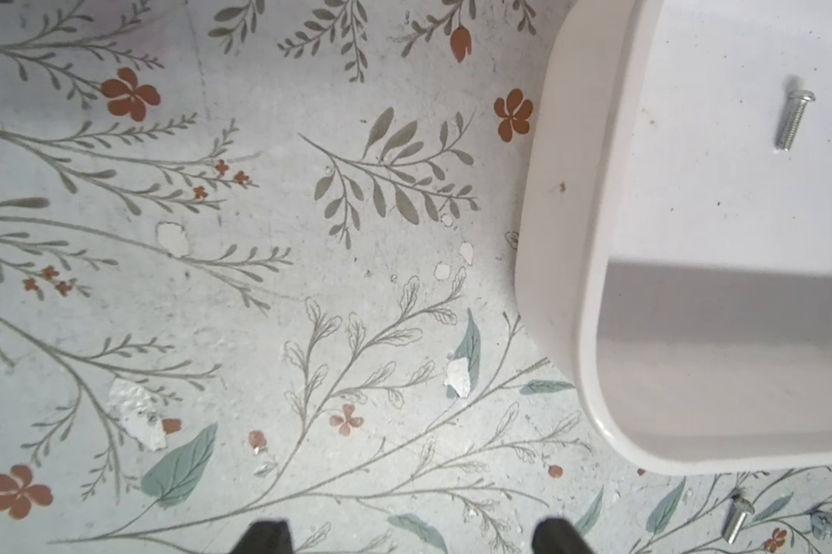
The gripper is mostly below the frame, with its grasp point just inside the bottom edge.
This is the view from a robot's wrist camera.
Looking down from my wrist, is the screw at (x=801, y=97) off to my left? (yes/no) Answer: no
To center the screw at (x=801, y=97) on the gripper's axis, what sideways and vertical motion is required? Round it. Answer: In the gripper frame, pointing the fingers straight at the screw at (x=801, y=97) calls for a shift of 0.15 metres to the right and 0.04 metres up.
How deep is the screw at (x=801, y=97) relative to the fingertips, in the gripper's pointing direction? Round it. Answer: The forward distance from the fingertips along the tool axis to the screw at (x=801, y=97) is 0.15 metres.
